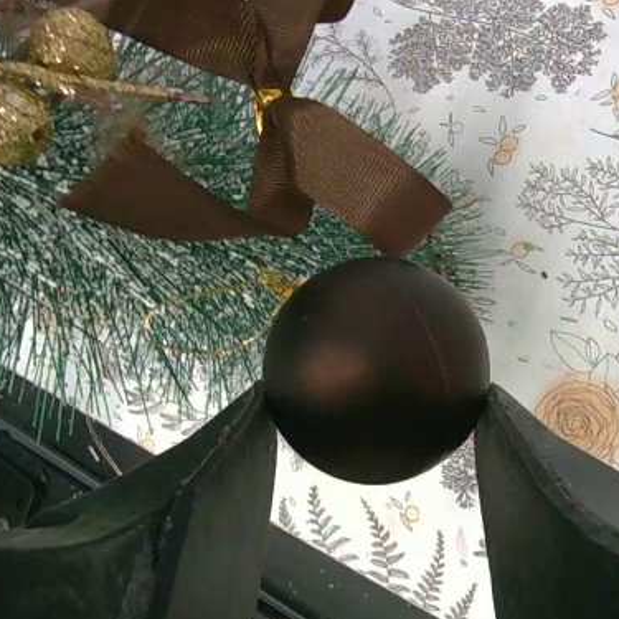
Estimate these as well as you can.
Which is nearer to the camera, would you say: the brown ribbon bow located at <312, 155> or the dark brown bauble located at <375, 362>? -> dark brown bauble
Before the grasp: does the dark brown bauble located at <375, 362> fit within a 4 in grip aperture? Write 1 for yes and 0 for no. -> 1
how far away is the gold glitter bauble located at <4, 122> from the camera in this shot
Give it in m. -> 0.103
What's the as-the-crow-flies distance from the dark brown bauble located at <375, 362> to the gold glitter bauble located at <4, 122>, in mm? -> 75
